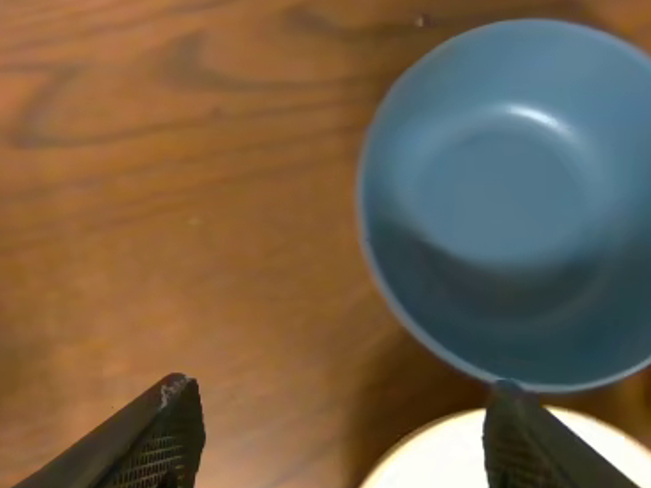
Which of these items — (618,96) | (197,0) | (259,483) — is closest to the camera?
(618,96)

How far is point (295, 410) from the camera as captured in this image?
31.0 cm

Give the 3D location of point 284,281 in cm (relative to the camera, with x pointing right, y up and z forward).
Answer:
(-2.2, -2.0, 31.6)

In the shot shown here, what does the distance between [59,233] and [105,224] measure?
0.026m

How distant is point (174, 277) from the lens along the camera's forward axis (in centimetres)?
31.7

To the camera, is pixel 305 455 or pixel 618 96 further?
pixel 305 455

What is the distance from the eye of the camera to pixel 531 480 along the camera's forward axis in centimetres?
7.8

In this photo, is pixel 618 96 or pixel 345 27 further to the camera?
pixel 345 27

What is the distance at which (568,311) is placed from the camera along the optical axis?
30.5 centimetres

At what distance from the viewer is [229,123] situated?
32.5 centimetres

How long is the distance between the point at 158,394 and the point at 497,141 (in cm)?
27.3

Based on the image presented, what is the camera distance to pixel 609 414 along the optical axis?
309mm

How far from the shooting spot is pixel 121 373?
1.025ft

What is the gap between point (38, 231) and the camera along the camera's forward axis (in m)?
0.320

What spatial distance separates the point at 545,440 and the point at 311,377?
9.63 inches

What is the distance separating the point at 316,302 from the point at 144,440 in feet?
0.776

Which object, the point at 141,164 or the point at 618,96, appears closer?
the point at 618,96

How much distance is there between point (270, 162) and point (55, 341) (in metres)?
0.151

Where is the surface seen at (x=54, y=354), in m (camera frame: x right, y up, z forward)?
(-0.146, -0.059, 0.314)

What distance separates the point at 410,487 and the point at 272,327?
105 millimetres

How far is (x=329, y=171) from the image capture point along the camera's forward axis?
0.322 meters

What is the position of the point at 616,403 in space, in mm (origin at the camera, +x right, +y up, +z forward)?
(156, -86, 310)

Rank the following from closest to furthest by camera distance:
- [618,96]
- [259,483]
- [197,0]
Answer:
[618,96] → [259,483] → [197,0]
